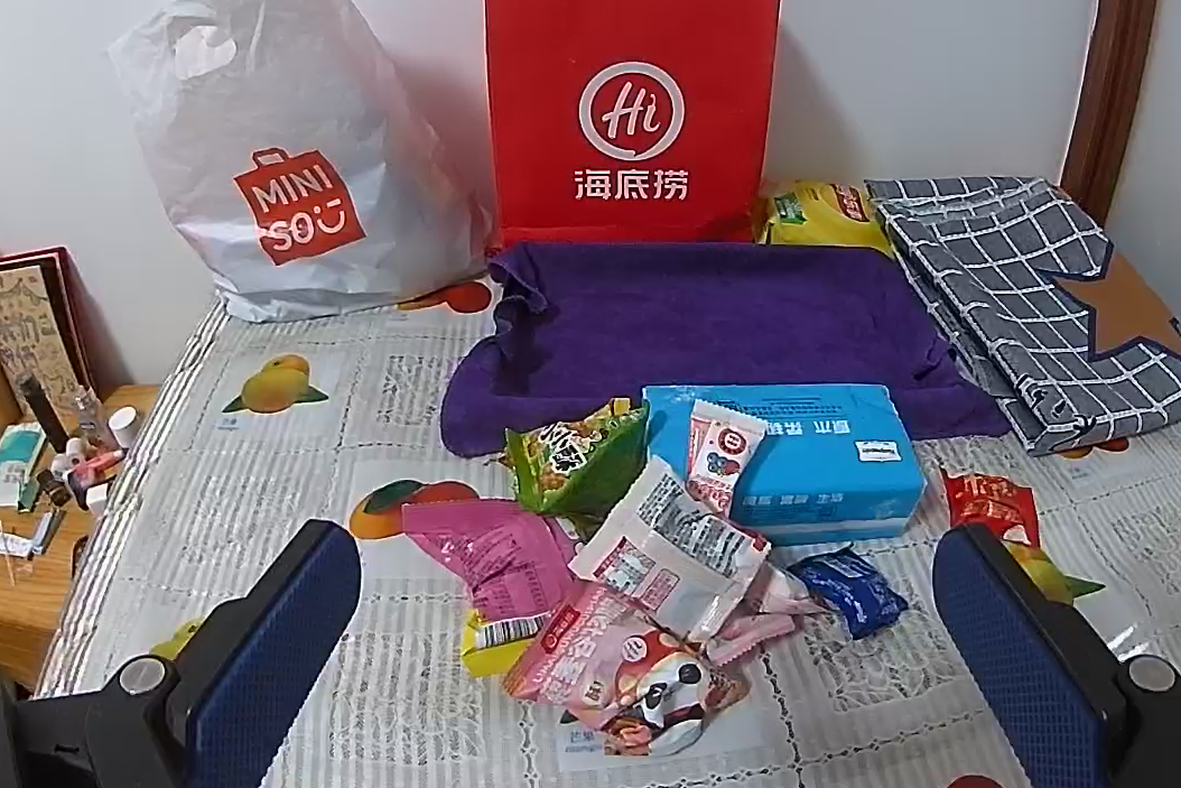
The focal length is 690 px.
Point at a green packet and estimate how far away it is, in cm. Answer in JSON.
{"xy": [576, 470], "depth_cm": 33.0}
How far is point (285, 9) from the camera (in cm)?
37.6
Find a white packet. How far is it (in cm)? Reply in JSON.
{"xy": [662, 550], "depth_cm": 29.8}
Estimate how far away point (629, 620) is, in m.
0.29
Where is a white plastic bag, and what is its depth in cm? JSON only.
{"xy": [296, 166], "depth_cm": 46.3}
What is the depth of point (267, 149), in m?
0.45
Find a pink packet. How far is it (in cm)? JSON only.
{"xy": [494, 545], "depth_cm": 30.8}
